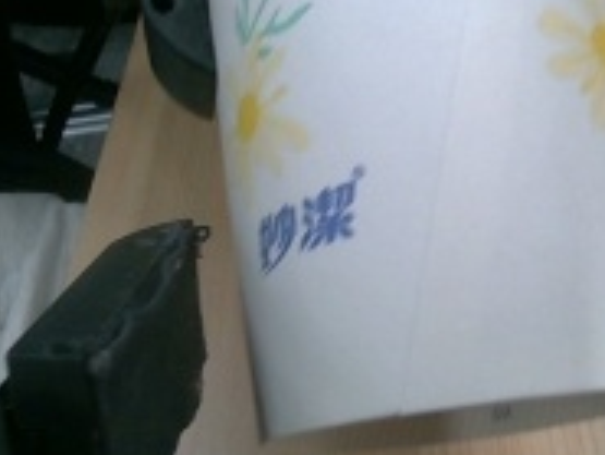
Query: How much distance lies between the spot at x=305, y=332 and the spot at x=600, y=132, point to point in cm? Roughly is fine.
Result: 4 cm
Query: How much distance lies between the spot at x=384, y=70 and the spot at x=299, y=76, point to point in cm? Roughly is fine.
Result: 1 cm
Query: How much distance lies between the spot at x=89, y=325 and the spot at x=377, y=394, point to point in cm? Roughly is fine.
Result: 3 cm
